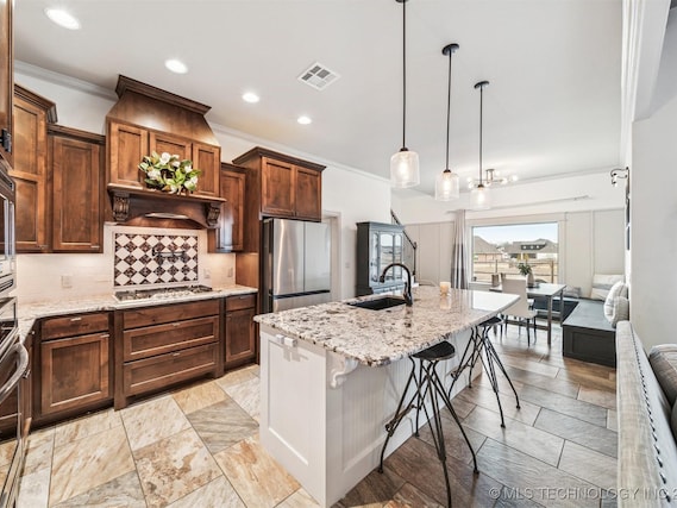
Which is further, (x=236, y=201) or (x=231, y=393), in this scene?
(x=236, y=201)

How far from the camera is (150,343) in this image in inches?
95.7

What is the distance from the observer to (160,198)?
2.73m

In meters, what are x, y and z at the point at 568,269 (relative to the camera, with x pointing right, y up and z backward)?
(4.51, -0.30, -5.76)

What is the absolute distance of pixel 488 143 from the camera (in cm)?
423

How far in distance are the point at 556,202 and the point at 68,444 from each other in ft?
25.7

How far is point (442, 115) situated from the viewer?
3375 millimetres

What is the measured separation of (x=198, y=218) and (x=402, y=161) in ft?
7.33

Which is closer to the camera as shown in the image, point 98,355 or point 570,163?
point 98,355

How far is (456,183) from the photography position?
2.86m

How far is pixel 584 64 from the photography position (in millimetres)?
2512

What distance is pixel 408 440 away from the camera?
2.02 metres

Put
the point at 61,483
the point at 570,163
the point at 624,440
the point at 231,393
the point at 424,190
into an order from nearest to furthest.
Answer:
the point at 624,440 → the point at 61,483 → the point at 231,393 → the point at 570,163 → the point at 424,190

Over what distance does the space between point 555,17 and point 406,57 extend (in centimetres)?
99

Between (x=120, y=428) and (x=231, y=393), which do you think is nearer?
(x=120, y=428)

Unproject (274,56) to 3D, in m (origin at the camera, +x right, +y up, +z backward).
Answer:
(-0.54, 1.64, -2.29)

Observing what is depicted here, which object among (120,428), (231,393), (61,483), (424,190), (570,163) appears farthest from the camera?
(424,190)

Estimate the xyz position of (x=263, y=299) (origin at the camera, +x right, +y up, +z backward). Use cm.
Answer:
(-89, -53, -323)

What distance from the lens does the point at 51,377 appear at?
199cm

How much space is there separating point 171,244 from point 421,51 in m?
3.11

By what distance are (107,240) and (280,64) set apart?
2.37 meters

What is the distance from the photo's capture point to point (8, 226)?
127 centimetres

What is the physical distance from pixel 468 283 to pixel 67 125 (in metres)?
7.56
